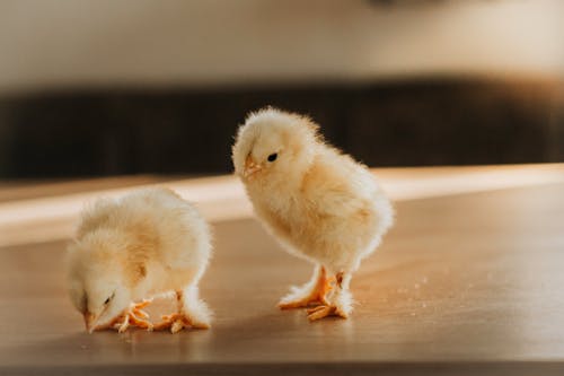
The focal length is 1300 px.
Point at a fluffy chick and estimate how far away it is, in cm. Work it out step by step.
Position in the image: (311, 204)
Edges: (264, 110), (350, 311)
Apparent size = sqrt((350 - 264)^2 + (311 - 110)^2) = 219 px
Real size: about 9.5 cm
Distance from the camera = focal length * real size / apparent size = 1300 * 9.5 / 219 = 56.4 cm
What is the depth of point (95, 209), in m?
0.559
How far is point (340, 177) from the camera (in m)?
0.571
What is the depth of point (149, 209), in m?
0.556
